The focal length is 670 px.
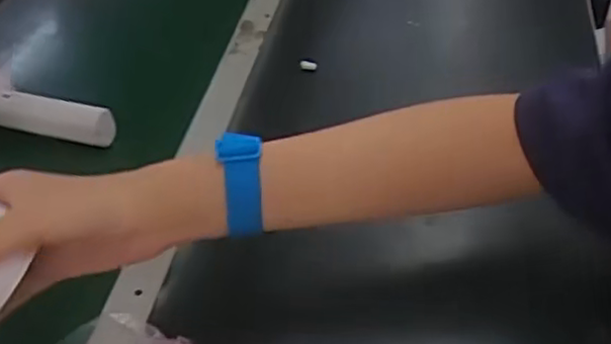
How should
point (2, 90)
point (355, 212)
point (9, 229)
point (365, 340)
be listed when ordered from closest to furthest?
point (9, 229), point (355, 212), point (365, 340), point (2, 90)

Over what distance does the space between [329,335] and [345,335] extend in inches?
0.44

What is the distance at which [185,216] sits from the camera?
0.38 metres

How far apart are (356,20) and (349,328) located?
616 mm

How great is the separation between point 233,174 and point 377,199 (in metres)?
0.09

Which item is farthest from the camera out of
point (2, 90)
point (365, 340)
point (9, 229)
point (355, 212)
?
point (2, 90)

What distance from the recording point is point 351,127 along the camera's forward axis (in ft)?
1.26

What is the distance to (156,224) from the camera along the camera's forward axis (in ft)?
1.23

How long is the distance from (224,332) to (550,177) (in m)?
0.23

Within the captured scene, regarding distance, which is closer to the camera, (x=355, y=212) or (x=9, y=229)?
(x=9, y=229)

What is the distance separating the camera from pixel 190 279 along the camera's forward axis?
1.471ft

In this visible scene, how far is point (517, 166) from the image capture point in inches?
14.89

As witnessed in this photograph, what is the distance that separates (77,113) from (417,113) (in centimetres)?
28.6

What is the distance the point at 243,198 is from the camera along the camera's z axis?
38.1 centimetres

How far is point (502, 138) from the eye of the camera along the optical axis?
379 millimetres

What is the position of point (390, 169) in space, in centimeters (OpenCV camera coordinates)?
(5.0, -0.1, 38.6)

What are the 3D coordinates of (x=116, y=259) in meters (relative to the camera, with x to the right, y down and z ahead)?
(-0.104, 0.049, 0.381)

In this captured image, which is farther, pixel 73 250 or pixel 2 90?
pixel 2 90

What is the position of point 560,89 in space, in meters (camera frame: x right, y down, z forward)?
(0.136, -0.044, 0.348)

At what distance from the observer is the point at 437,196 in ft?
1.28

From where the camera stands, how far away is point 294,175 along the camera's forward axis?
15.20 inches

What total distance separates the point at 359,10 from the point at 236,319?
619mm
